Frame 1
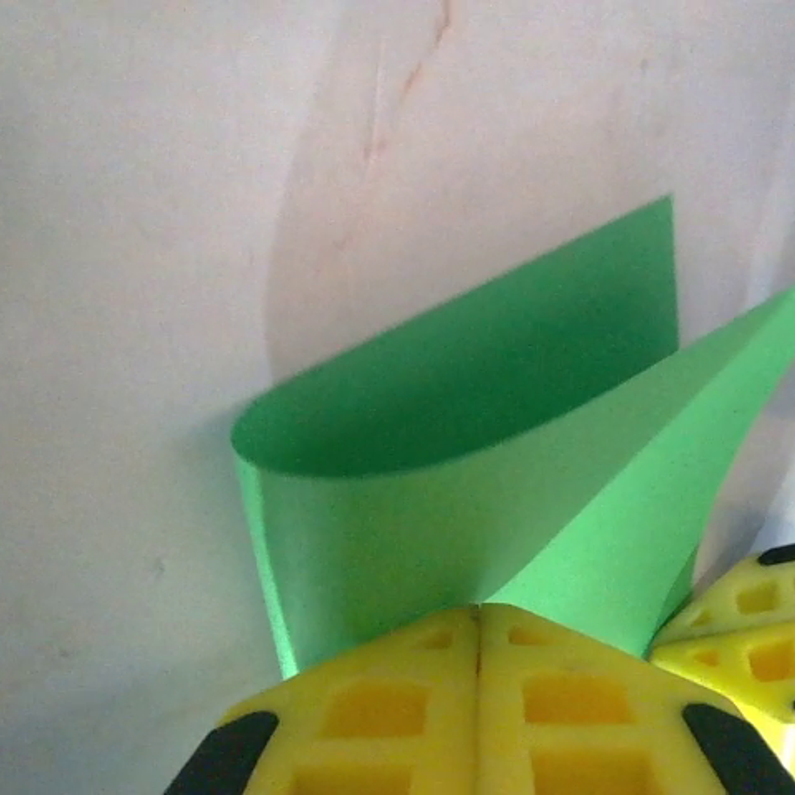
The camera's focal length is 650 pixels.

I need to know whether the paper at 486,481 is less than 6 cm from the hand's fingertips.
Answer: Yep.
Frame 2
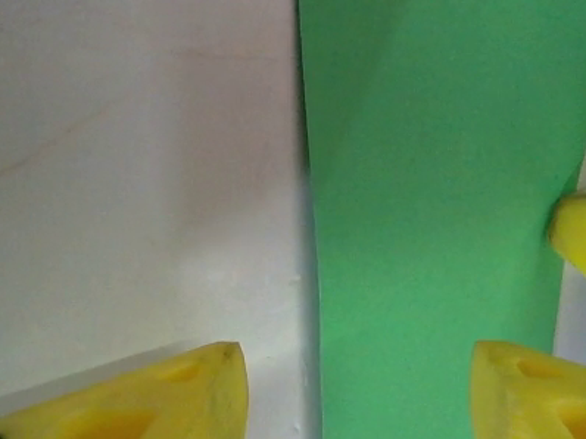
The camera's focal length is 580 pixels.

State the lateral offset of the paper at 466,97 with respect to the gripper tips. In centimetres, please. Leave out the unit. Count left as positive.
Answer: -2.4
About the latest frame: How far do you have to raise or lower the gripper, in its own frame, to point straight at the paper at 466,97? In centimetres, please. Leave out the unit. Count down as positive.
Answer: -2.8
